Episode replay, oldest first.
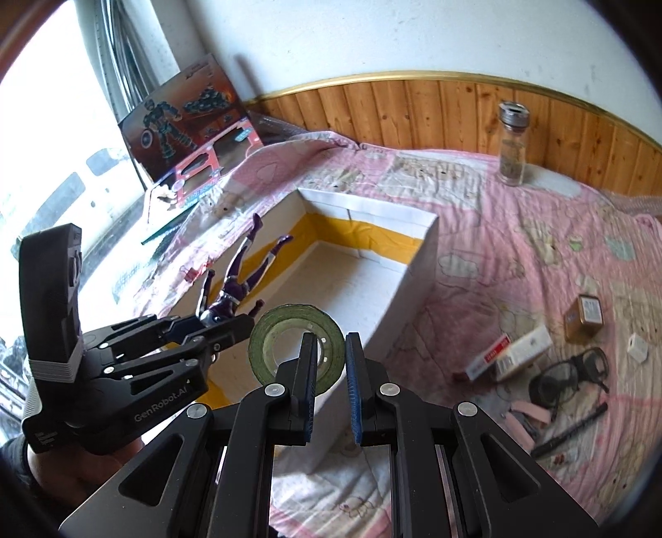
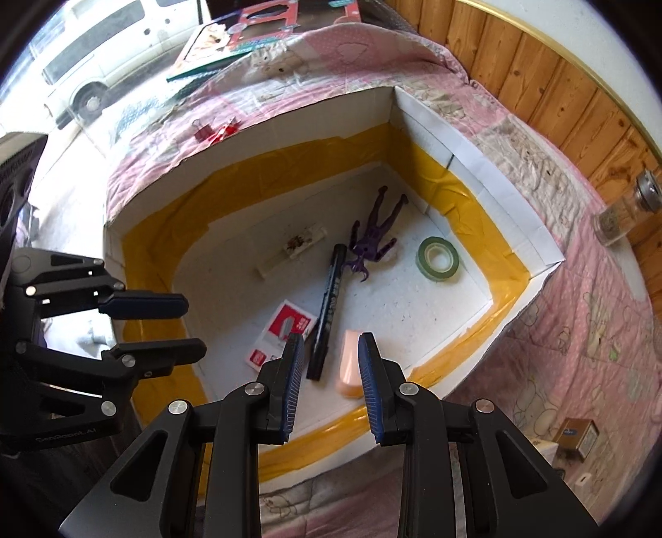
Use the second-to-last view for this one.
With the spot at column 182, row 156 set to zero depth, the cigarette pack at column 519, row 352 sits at -23 inches.
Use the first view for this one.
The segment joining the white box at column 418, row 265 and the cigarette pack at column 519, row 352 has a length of 5 inches.
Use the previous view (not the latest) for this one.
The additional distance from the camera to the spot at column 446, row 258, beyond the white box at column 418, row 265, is 5 inches.
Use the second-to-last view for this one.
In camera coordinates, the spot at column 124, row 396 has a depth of 3 inches.
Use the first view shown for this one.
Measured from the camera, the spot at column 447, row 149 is 23 inches away.
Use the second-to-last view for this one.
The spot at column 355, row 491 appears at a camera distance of 8 inches.
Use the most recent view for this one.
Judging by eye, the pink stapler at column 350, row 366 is 8 inches from the camera.
